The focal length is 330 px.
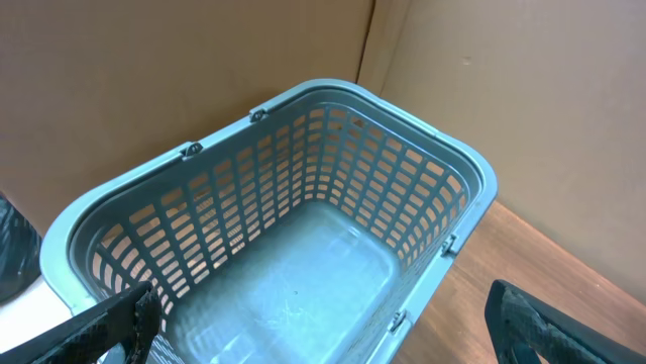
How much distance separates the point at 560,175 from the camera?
665mm

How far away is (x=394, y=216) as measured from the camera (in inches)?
22.03

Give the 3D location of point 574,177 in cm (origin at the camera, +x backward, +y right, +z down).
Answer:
(-64.8, 50.3, -1.1)

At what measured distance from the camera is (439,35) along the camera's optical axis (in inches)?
28.70

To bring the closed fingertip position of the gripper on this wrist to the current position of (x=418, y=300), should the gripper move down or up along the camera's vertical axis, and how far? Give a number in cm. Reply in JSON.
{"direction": "down", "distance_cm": 6.9}

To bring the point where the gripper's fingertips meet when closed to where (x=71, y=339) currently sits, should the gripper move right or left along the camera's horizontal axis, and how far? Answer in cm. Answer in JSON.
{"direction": "left", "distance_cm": 4.9}

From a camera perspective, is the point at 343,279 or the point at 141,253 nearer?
the point at 141,253

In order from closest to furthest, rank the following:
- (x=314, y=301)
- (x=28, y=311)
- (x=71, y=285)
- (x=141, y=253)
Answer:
(x=71, y=285) → (x=141, y=253) → (x=314, y=301) → (x=28, y=311)

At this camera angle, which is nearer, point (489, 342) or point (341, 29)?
point (489, 342)

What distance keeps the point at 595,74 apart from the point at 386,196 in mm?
416

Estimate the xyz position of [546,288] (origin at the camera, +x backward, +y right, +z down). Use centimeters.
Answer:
(-63.7, 43.9, 20.8)

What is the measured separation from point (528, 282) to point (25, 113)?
0.85 meters

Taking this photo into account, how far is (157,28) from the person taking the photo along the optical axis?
43.8 centimetres

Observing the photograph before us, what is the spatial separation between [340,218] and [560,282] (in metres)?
0.46

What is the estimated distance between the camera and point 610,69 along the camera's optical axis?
0.54 m

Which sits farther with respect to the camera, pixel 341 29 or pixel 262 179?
pixel 341 29

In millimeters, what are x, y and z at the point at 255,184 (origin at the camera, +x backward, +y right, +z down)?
(-494, -102, 2)

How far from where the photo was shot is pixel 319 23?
62.7 centimetres

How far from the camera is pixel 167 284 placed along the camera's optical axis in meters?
0.44

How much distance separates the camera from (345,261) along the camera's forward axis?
1.914 feet

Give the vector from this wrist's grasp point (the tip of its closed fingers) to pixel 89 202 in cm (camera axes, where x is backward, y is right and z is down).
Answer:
(-20.9, -21.9, -1.5)

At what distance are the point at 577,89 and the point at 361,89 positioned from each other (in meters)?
0.41

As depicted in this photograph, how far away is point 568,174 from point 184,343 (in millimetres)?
758

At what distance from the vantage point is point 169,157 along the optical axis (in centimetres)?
35.4

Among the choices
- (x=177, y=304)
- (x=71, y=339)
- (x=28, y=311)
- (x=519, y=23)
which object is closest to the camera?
(x=71, y=339)

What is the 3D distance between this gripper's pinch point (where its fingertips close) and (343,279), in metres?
0.48

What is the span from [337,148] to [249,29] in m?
0.24
